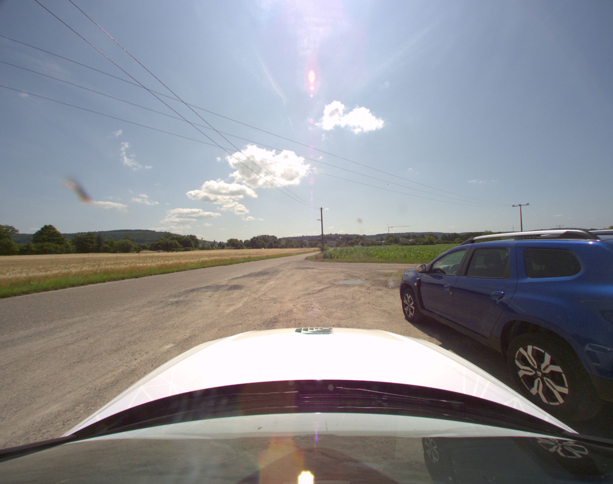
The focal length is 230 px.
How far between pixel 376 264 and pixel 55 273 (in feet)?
58.0

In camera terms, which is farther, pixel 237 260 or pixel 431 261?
pixel 237 260

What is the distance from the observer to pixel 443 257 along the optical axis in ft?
13.0

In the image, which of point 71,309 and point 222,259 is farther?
point 222,259

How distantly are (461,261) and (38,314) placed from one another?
29.3 ft

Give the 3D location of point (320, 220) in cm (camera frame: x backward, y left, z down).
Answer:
(-4122, -176, -361)

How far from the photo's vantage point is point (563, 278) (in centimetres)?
204

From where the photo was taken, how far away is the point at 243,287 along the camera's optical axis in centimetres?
880

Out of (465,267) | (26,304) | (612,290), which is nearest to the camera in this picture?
(612,290)

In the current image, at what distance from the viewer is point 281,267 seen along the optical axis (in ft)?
54.2

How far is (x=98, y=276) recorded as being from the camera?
10.4 meters

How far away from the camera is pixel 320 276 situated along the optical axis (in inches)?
452

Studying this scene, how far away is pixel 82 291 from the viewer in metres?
8.11

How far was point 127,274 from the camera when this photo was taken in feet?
38.0

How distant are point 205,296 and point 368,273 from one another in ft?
26.9

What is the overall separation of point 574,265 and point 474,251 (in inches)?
48.5

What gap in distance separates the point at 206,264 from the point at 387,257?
609 inches

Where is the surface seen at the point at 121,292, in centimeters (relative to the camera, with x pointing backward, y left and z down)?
(-783, 645, 174)

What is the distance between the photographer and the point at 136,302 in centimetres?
655

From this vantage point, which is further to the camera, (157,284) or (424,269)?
(157,284)

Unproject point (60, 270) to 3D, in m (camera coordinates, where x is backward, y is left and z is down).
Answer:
(-10.40, 11.36, 1.36)

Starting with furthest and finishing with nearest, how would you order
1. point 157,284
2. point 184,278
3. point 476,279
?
point 184,278 > point 157,284 > point 476,279

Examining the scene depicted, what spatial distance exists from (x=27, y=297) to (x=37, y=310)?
2.85 m
